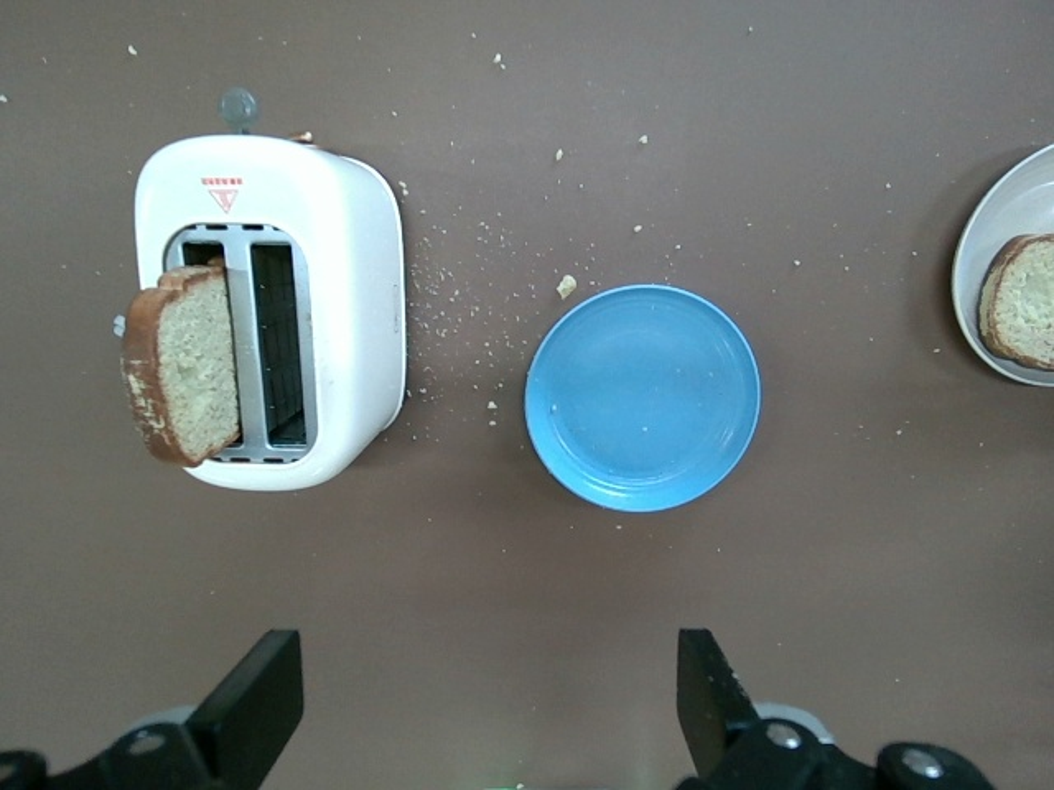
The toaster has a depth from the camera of 37.2 centimetres.
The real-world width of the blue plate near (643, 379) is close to 19.7 centimetres.
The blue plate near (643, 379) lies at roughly 54.8 centimetres from the camera.
